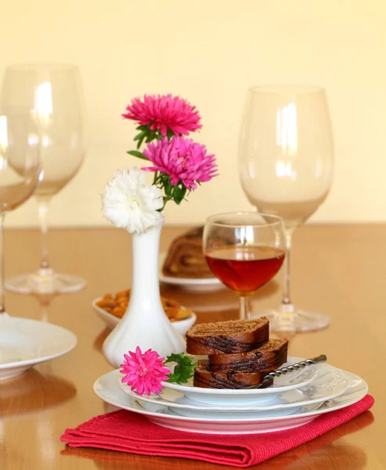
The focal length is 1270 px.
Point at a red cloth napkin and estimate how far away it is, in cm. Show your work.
Position in the image: (201, 444)
Endpoints: (60, 439), (370, 406)
Size in pixels = sqrt((370 - 60)**2 + (439 - 406)**2) = 312 px
Physical size ~ 25.2 cm
Distance from the camera = focal length * physical size / size in pixels = 1270 * 25.2 / 312 = 102.6 cm
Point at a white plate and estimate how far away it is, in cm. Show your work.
Position in the image: (232, 421)
Endpoints: (95, 393), (358, 400)
Size in pixels = sqrt((358 - 95)**2 + (400 - 393)**2) = 263 px
Physical size ~ 21.5 cm
Distance from the camera = focal length * physical size / size in pixels = 1270 * 21.5 / 263 = 103.8 cm
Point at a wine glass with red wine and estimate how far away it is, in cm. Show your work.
Position in the image: (244, 251)
Endpoints: (242, 212), (247, 318)
Size in pixels = sqrt((247 - 242)**2 + (318 - 212)**2) = 106 px
Physical size ~ 10.6 cm
Distance from the camera = focal length * physical size / size in pixels = 1270 * 10.6 / 106 = 127.0 cm
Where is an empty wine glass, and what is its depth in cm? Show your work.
Position in the image: (288, 171)
Endpoints: (283, 84), (295, 329)
Size in pixels = sqrt((295 - 283)**2 + (329 - 84)**2) = 245 px
Physical size ~ 26.9 cm
Distance from the camera = focal length * physical size / size in pixels = 1270 * 26.9 / 245 = 139.4 cm
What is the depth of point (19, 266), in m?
1.74
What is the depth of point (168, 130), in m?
1.28
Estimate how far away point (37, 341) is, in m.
1.29
